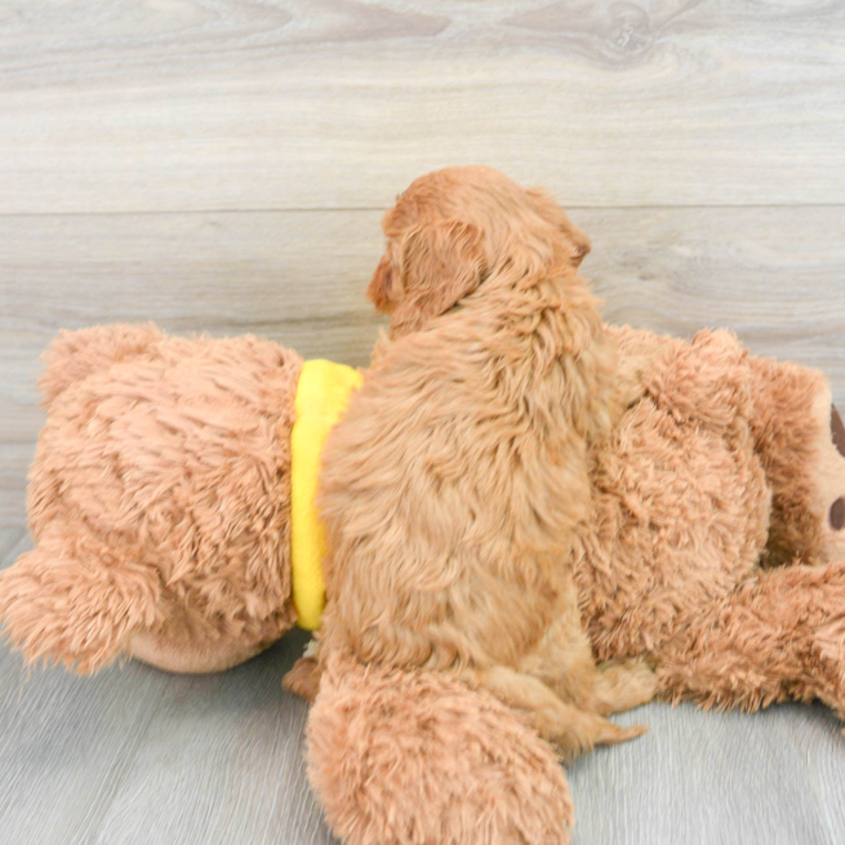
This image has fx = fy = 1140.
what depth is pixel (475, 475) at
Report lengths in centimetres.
52.2 centimetres.

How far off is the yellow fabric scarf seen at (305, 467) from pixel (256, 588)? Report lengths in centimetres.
6.6 centimetres.

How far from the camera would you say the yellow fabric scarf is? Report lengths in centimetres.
56.3 centimetres.

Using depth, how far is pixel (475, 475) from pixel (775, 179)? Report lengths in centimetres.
30.3 centimetres.

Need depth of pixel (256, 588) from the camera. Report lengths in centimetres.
57.1 centimetres.

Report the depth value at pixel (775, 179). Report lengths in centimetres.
68.9 centimetres.

